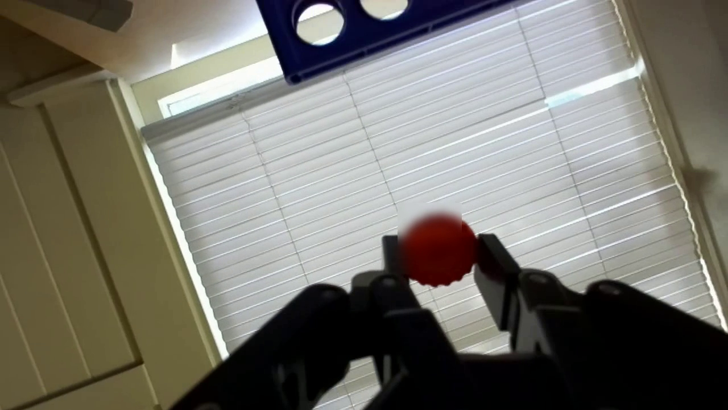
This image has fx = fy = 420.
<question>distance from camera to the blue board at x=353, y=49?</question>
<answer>20.4 centimeters</answer>
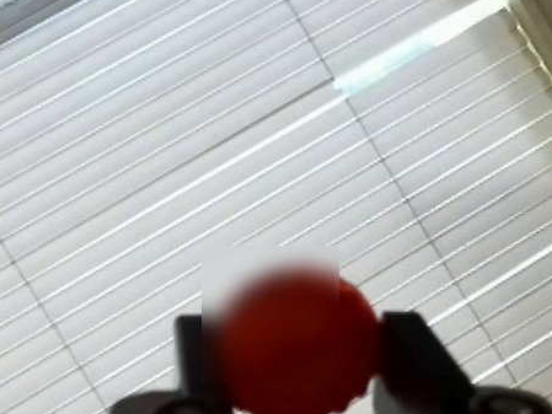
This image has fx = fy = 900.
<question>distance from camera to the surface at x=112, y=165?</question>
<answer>76.5 centimeters</answer>
